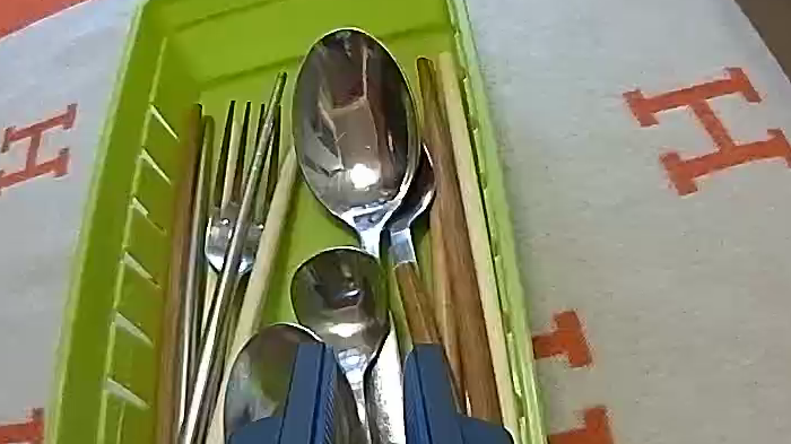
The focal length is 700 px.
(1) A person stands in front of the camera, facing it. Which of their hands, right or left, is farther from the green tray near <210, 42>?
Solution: left
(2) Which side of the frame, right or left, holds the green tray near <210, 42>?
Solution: left
